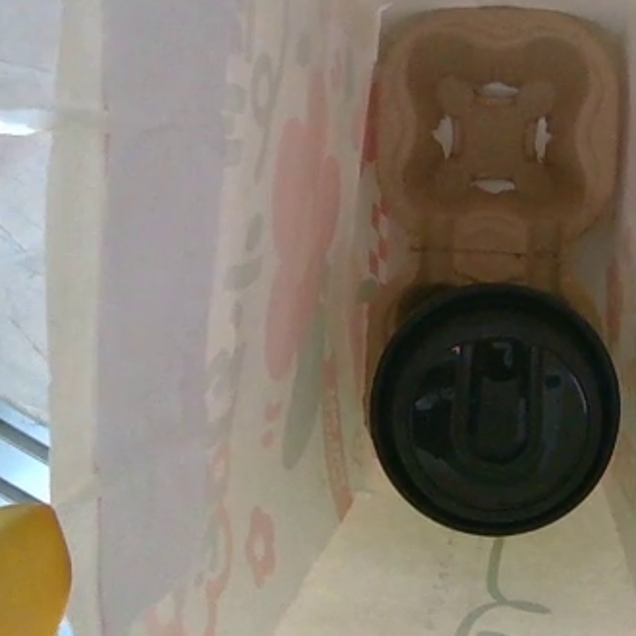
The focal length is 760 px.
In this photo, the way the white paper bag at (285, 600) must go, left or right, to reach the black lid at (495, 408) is right.
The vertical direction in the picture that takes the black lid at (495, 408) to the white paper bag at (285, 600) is down.
